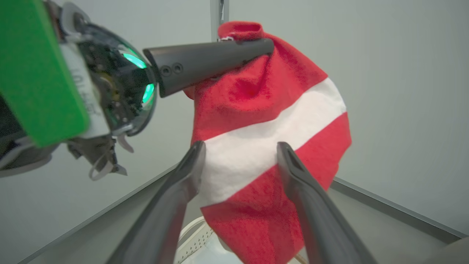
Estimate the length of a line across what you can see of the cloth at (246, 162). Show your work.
Actual span ≈ 14.0 cm
Endpoints: (214, 231), (298, 51)
Span in the image = sqrt((298 - 214)^2 + (231 - 51)^2) = 199 px
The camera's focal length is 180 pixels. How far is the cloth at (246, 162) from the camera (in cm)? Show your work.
Distance from the camera = focal length * actual span / span in the image = 180 * 14.0 / 199 = 12.7 cm
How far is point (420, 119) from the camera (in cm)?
44.4
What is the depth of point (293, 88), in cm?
13.9
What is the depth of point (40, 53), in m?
0.048
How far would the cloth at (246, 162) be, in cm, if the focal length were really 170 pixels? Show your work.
Distance from the camera = focal length * actual span / span in the image = 170 * 14.0 / 199 = 12.0 cm
